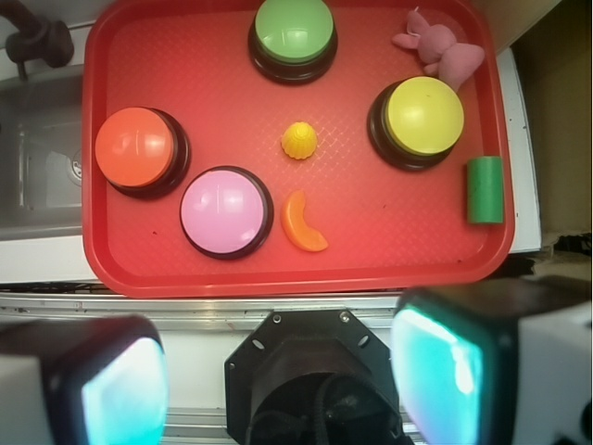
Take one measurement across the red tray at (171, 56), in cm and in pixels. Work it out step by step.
Actual span ≈ 40.8 cm
Opposite edges: (83, 148), (507, 148)
Span in pixels = 507 - 83 = 424 px
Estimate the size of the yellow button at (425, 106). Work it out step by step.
Actual span ≈ 7.1 cm
Opposite edges: (425, 77), (425, 155)
Span in pixels = 155 - 77 = 78 px
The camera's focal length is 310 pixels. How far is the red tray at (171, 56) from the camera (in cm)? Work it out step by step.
Distance from the camera = focal length × actual span / span in pixels = 310 × 40.8 / 424 = 29.8 cm
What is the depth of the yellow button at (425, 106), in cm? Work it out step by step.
Distance from the camera = focal length × actual span / span in pixels = 310 × 7.1 / 78 = 28.2 cm
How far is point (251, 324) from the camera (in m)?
0.29
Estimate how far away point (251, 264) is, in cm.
28.8
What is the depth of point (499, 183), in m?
0.27
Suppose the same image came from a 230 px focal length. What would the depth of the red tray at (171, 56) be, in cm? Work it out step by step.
Distance from the camera = focal length × actual span / span in pixels = 230 × 40.8 / 424 = 22.1 cm
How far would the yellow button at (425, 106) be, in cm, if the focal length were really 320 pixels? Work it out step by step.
Distance from the camera = focal length × actual span / span in pixels = 320 × 7.1 / 78 = 29.1 cm
